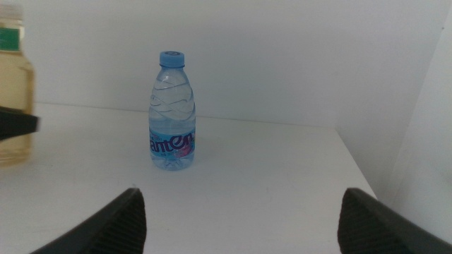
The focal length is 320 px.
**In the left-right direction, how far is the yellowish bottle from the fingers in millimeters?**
left 275 millimetres

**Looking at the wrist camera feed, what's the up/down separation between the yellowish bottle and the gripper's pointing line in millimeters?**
up 3 millimetres

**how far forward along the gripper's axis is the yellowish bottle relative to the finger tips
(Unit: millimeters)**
307 millimetres

